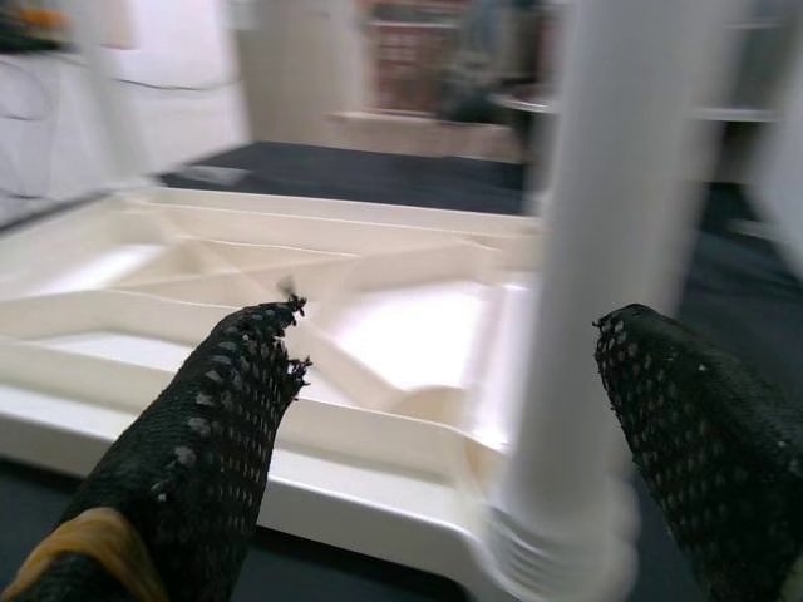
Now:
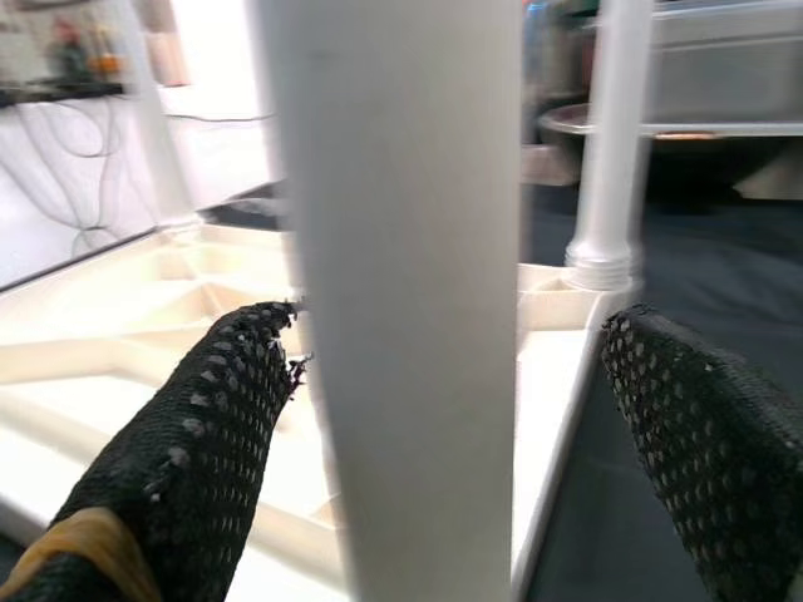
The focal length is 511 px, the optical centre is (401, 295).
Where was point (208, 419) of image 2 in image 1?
on the gripper
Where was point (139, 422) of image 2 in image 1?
on the gripper
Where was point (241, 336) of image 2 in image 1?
on the gripper
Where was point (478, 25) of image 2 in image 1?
out of view
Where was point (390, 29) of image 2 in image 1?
out of view
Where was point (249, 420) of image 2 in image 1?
on the gripper
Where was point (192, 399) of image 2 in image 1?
on the gripper
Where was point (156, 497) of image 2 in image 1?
on the gripper
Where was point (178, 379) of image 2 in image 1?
on the gripper
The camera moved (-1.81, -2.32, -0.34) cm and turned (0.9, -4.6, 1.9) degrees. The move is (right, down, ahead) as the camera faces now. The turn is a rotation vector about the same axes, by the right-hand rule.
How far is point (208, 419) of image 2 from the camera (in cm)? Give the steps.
Same point in image 1: it moves with the camera, so can't triangulate
Depth: about 6.5 cm
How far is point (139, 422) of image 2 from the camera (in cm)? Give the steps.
Same point in image 1: it moves with the camera, so can't triangulate
Depth: about 6.5 cm
